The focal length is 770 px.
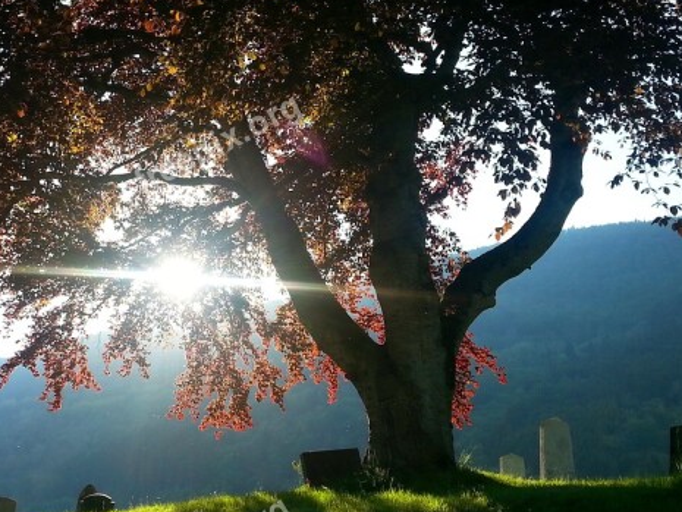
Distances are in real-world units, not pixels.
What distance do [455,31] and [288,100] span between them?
10.6ft

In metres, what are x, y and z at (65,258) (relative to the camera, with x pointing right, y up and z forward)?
(-5.10, -0.06, 13.91)

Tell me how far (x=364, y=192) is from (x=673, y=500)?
23.1ft

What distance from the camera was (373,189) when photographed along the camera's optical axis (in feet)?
42.5

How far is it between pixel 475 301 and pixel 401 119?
3.11 m

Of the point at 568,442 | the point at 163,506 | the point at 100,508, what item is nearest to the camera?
the point at 163,506

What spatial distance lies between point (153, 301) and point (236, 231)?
2.38m

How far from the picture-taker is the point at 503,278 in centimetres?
1323

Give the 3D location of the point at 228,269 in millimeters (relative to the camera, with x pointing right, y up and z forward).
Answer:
(-2594, -295, 17626)

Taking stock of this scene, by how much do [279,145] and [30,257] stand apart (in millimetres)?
5429

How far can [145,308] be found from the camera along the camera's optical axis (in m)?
16.6

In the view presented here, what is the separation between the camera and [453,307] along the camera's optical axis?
41.6 feet

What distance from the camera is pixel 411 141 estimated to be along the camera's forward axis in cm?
1288

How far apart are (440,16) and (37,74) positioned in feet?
19.9

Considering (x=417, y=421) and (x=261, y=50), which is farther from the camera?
(x=417, y=421)

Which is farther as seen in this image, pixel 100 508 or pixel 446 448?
pixel 100 508

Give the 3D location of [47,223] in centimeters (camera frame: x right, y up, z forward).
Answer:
(-488, 53, 1244)

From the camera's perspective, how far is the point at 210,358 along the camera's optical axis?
18.0m

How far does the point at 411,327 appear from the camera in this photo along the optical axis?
12156mm

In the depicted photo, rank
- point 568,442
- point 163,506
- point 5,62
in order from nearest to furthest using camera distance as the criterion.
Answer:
point 5,62, point 163,506, point 568,442

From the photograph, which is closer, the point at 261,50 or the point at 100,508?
the point at 261,50

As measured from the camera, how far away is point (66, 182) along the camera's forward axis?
39.7ft

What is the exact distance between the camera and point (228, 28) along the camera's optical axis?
346 inches
